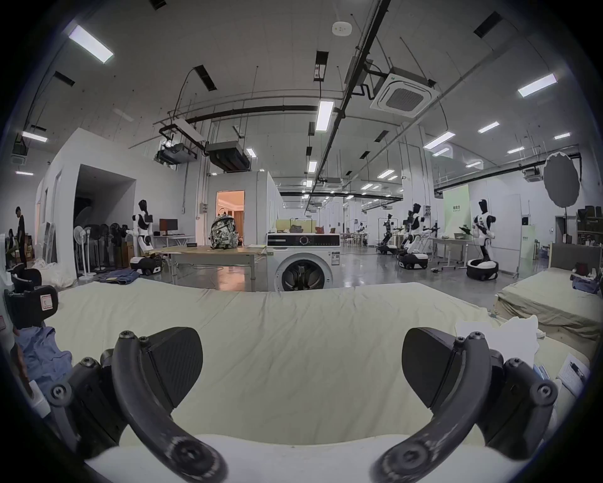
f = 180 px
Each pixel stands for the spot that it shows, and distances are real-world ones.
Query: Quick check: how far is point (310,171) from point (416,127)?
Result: Around 16.3 feet, point to point.
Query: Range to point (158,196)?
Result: Depth: 14.1 feet.
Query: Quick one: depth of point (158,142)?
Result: Estimated at 13.4 feet.
